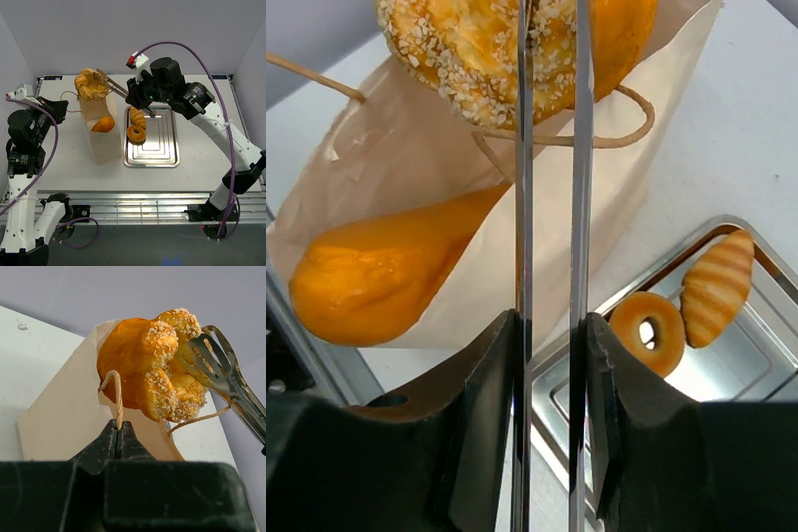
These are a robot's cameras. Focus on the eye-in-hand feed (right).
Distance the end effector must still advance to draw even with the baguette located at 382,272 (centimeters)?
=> 5.0 centimeters or so.
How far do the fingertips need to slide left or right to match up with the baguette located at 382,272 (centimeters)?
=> From here, 8.5 centimeters left.
